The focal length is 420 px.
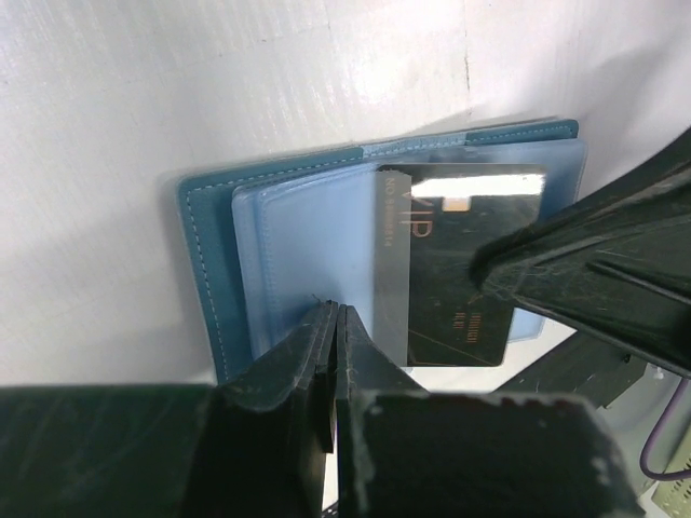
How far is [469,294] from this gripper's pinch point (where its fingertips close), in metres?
0.049

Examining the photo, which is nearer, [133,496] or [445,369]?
[133,496]

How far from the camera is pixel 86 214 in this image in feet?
0.345

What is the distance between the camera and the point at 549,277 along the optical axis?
143 millimetres

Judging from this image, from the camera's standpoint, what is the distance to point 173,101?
10.4 cm

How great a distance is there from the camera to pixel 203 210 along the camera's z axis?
0.382 feet

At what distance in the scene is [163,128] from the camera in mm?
105

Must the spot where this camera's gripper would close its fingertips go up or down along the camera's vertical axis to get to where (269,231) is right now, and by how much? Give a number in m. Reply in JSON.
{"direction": "up", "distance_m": 0.026}

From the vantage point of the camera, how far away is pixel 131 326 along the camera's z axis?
12.4 cm

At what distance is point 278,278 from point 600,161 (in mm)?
171

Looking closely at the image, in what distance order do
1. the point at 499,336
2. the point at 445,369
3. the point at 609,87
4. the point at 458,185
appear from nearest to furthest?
1. the point at 458,185
2. the point at 499,336
3. the point at 609,87
4. the point at 445,369

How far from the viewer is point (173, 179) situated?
0.367ft

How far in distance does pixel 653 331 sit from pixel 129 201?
6.72 inches

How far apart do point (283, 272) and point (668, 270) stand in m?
0.124

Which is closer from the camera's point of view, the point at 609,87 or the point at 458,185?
the point at 458,185

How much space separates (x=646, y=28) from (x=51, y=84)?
0.718ft

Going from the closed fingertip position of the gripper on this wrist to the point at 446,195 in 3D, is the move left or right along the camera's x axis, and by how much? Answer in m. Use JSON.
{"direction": "right", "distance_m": 0.036}

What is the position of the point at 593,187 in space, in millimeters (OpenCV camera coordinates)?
(123, -38, 211)

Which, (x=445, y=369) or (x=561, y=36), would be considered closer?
(x=561, y=36)

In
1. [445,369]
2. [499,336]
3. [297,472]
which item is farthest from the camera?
[445,369]

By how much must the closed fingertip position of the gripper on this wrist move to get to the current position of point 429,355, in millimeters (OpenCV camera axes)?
(36, 20, 18)

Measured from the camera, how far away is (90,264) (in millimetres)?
111

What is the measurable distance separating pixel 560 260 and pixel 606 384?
0.913 ft

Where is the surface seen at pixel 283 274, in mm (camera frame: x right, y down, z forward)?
(-21, 4, 134)

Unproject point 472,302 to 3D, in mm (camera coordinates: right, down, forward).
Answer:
(45, 15, 156)

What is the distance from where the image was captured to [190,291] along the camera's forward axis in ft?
0.421
